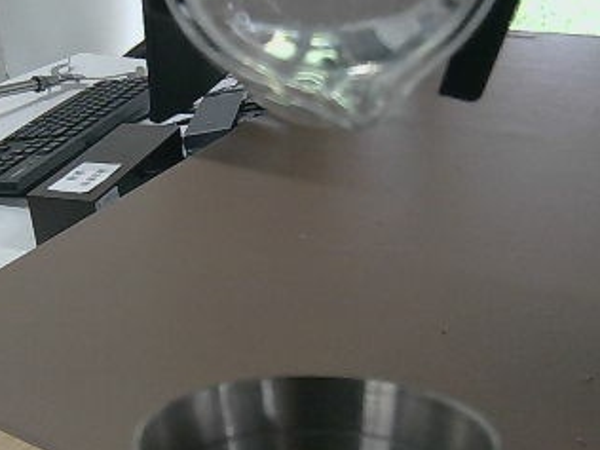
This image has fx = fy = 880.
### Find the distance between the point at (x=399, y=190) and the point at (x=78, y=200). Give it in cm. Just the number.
33.2

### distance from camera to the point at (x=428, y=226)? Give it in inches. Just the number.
28.5

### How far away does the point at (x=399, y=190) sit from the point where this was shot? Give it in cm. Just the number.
79.3

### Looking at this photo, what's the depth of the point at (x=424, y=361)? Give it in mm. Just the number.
551

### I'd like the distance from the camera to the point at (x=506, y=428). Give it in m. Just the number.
0.492

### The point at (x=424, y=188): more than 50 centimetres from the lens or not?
Yes

